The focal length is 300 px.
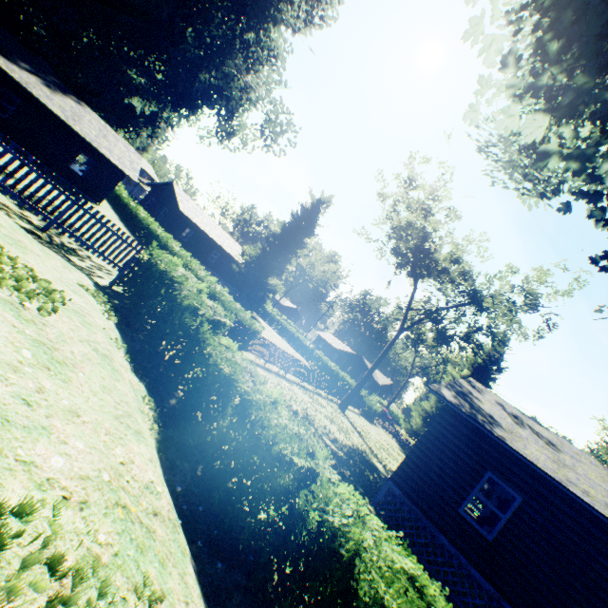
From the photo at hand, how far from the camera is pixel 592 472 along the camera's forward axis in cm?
1034

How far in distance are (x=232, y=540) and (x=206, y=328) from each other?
420cm

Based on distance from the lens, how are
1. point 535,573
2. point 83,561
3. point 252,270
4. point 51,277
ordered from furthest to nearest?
point 252,270, point 535,573, point 51,277, point 83,561

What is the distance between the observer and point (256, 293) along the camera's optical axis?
147 feet

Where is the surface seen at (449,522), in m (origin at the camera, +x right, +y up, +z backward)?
(4.60, -6.87, -9.59)

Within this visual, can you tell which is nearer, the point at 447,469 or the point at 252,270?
the point at 447,469

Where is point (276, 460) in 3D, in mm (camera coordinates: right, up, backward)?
(-416, -2404, -4676)

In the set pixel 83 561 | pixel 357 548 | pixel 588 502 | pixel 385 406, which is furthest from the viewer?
pixel 385 406

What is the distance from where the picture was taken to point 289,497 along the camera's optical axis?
4707 millimetres

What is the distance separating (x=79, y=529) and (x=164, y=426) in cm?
390

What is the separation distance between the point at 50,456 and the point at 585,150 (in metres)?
8.63

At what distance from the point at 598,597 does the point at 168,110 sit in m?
32.9

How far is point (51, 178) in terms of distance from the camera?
8.38 m

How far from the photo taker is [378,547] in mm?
3854

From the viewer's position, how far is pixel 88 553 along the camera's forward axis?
75.0 inches

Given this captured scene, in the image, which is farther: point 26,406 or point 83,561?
point 26,406

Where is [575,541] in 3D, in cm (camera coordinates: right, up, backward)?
(737, -647, -827)

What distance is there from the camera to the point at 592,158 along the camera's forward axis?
18.1ft

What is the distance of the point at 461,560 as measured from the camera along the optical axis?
9.02 metres

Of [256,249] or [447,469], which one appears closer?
[447,469]

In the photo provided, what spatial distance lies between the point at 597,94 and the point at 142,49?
26.6m

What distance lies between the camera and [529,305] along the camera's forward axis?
952 inches

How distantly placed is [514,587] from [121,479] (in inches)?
442
